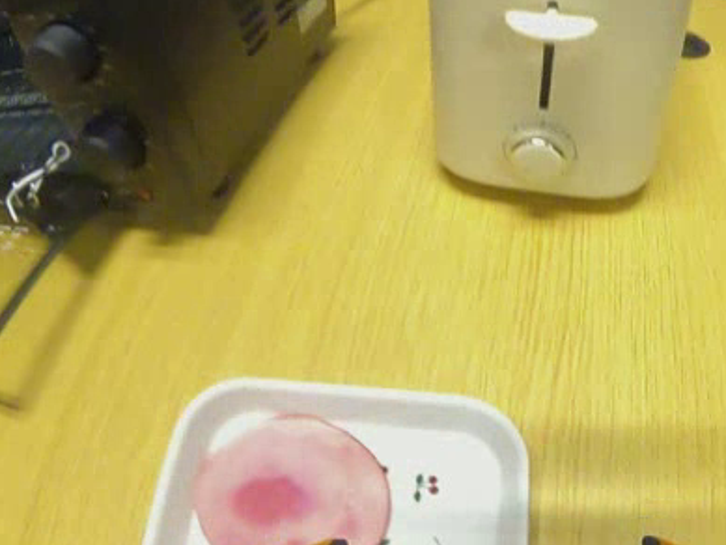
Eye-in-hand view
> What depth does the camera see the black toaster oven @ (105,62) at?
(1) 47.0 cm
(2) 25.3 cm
2
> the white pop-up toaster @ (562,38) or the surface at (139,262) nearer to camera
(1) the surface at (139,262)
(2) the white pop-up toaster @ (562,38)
2
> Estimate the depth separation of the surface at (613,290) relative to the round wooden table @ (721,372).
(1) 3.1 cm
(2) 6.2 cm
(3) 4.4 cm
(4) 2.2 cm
3
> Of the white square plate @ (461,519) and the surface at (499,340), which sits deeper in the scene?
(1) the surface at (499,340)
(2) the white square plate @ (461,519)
1
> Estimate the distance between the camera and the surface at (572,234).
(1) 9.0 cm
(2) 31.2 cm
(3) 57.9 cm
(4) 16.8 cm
2
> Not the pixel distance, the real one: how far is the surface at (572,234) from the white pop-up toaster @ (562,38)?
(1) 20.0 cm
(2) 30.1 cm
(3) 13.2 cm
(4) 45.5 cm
3
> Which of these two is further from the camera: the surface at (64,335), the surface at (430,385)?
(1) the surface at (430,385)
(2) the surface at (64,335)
2
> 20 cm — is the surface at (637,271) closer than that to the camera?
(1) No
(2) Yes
1
